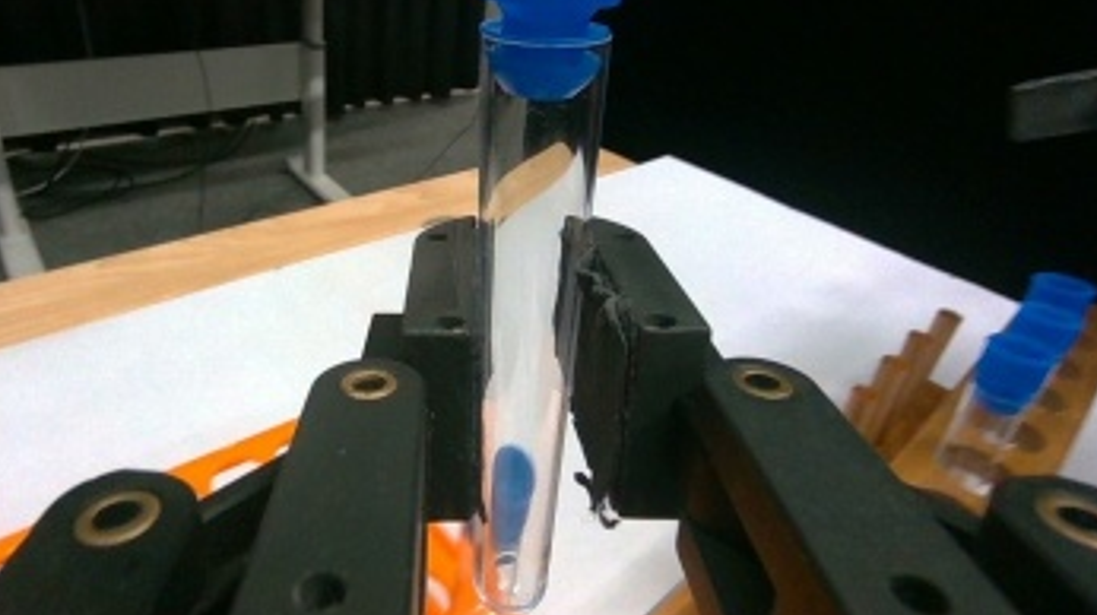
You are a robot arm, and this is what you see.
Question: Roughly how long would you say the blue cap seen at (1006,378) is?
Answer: 0.9 in

